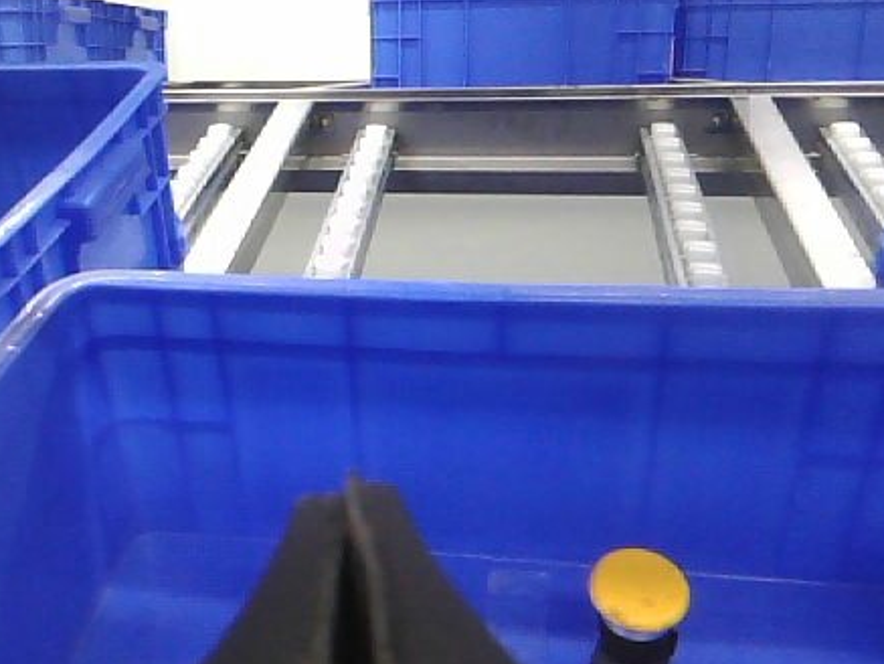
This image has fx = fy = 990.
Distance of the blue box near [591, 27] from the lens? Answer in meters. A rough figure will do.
1.45
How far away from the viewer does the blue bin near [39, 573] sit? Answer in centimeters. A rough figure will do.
45
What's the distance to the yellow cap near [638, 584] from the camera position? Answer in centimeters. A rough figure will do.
40
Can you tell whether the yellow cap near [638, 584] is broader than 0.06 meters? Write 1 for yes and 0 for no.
0
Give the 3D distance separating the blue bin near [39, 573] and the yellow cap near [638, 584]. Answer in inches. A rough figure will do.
10
